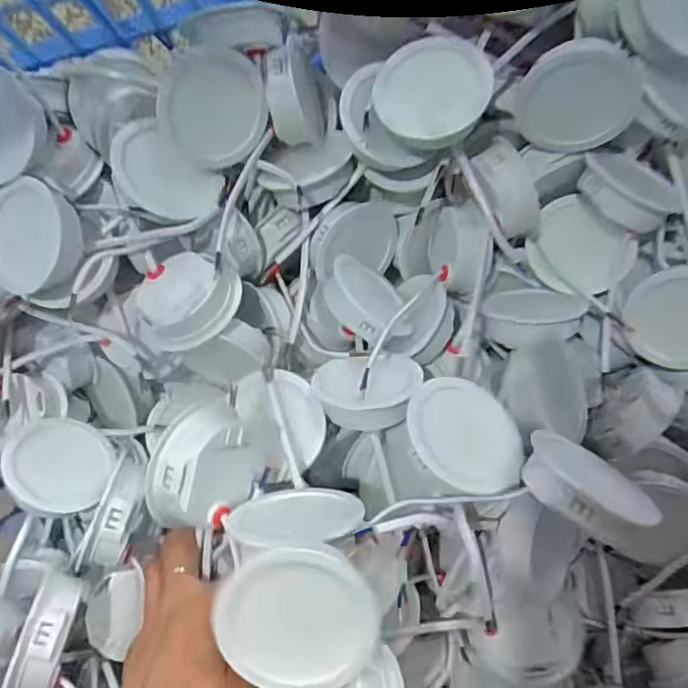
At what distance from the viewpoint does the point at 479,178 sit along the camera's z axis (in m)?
0.39

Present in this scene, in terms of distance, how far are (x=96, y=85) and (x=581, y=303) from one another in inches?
14.08

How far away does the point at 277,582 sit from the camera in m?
0.26

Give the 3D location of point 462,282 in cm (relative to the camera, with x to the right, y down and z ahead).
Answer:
(8.1, -4.2, 40.5)

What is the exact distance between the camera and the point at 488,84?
14.12 inches

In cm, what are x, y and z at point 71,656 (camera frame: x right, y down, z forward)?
(-17.8, 20.4, 38.9)

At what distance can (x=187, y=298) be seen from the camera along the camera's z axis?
37.6cm

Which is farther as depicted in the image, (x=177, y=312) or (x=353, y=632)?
(x=177, y=312)

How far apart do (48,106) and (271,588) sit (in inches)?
13.23

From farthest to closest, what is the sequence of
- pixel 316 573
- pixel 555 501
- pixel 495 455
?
pixel 495 455 → pixel 555 501 → pixel 316 573

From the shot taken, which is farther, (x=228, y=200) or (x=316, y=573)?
(x=228, y=200)

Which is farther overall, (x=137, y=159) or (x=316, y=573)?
(x=137, y=159)

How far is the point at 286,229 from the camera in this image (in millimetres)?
431

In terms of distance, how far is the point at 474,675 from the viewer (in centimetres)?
43.1

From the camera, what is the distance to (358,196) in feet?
1.53

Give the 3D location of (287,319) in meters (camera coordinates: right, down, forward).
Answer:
(-0.041, -0.018, 0.434)

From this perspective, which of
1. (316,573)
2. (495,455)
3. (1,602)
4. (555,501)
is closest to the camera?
(316,573)

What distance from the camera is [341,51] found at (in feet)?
1.27

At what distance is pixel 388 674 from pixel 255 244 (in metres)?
0.28

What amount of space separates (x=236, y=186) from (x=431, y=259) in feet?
0.51

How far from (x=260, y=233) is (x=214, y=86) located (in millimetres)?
101

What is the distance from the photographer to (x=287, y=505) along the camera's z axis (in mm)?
335

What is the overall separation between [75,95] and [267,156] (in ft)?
0.44
